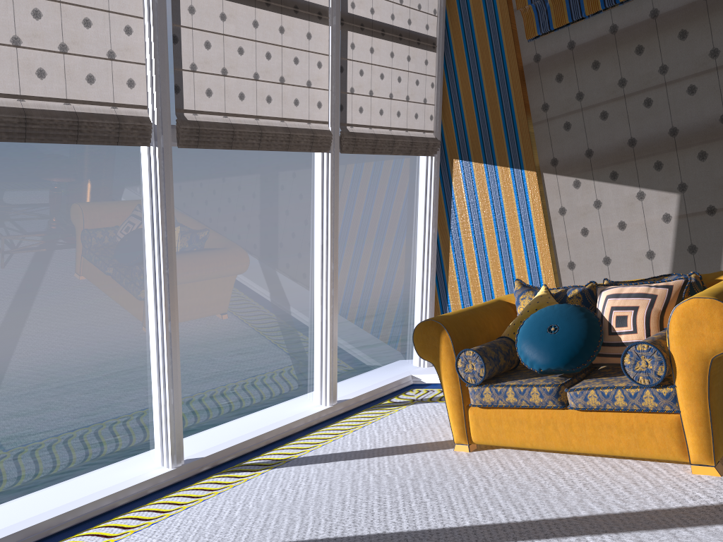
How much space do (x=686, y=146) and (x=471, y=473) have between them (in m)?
3.03

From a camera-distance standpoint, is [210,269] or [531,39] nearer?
[531,39]

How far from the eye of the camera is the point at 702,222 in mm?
4689

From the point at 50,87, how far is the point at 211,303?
2418 centimetres

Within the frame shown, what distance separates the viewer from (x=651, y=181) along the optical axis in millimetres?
4890

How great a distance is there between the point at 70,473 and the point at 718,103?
25199 mm

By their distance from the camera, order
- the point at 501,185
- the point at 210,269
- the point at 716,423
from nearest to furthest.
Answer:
the point at 716,423 → the point at 501,185 → the point at 210,269

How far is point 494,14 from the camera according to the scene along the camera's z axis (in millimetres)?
5540

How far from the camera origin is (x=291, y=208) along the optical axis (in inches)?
1137

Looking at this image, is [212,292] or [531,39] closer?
[531,39]

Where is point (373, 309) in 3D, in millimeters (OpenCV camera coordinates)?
(-55, 1566, 30819)

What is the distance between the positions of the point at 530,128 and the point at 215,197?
2346 centimetres

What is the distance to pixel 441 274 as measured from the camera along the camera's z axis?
20.5ft

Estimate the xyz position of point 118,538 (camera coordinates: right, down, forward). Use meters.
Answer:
(-1.36, 1.38, 3.33)

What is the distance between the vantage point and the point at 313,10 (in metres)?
4.65

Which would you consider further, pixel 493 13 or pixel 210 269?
pixel 210 269

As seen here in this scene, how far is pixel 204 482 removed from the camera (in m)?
4.06

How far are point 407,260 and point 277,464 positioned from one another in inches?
1081

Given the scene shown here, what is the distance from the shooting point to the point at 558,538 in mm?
2492

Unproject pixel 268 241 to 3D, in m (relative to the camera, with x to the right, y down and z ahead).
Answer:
(-4.80, -1.62, 28.27)

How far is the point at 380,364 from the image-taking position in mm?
31153

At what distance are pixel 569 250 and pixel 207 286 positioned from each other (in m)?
23.1

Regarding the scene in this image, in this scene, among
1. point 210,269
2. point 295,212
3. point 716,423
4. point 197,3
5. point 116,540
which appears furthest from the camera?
point 295,212
